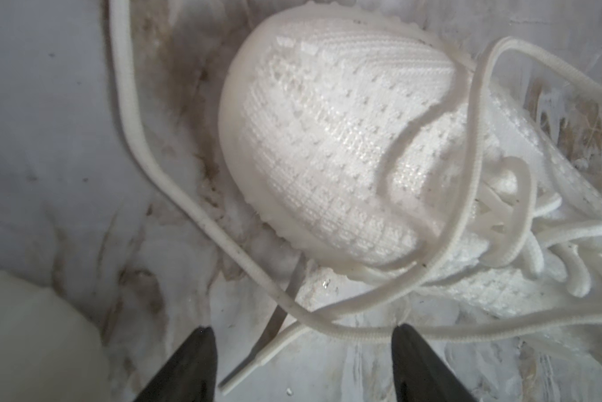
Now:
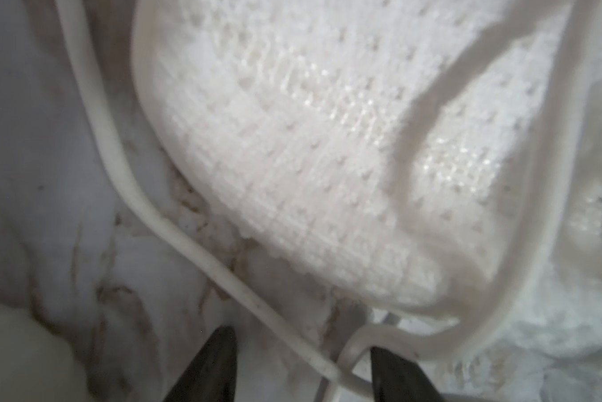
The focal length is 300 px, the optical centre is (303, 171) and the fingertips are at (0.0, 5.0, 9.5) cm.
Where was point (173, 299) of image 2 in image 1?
[186, 281]
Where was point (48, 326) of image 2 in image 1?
[71, 304]
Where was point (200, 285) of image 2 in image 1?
[211, 267]
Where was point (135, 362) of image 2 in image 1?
[142, 341]
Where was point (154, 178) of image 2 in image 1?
[186, 177]
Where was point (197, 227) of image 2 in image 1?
[215, 218]
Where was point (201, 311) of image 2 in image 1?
[208, 291]
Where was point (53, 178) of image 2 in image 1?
[98, 172]
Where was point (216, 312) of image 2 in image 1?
[221, 293]
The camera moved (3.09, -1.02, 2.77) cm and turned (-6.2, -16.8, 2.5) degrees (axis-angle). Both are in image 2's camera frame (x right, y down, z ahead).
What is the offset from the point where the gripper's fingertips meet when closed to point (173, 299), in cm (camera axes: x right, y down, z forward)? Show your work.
Same point in image 1: (186, 281)
Lens distortion: small
Without the rotation = (186, 281) rotated by (6.2, 16.8, -2.5) degrees = (285, 242)
Shift in x = 285 − 173 = 112 px
Pixels from centre = 285 − 303 = -18 px
Depth = (focal length × move right − pixels from centre × move ahead) ÷ shift = (300 × 3.09 − (-18) × 2.77) ÷ 112 = (927 − (-49.86)) ÷ 112 = 976.86 ÷ 112 = 8.7 cm
Right of the camera ≈ -3.8 cm
Down from the camera ≈ 3.5 cm
Offset = (right, down, depth) − fingertips = (-3.8, 3.5, 8.7) − (0.0, 5.0, 9.5) = (-3.8, -1.5, -0.8) cm
Would the fingertips close on that exact spot? maybe
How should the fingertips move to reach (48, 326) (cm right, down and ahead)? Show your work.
Same point in image 1: (71, 304)
Lens distortion: small
Without the rotation = (71, 304) rotated by (6.2, 16.8, -2.5) degrees = (198, 257)
Shift in x = 198 − 48 = 150 px
Pixels from centre = 198 − 303 = -105 px
Depth = (focal length × move right − pixels from centre × move ahead) ÷ shift = (300 × 3.09 − (-105) × 2.77) ÷ 150 = (927 − (-290.85)) ÷ 150 = 1217.85 ÷ 150 = 8.1 cm
Right of the camera ≈ -7.0 cm
Down from the camera ≈ 3.9 cm
Offset = (right, down, depth) − fingertips = (-7.0, 3.9, 8.1) − (0.0, 5.0, 9.5) = (-7.0, -1.1, -1.4) cm
Would the fingertips close on that exact spot? no
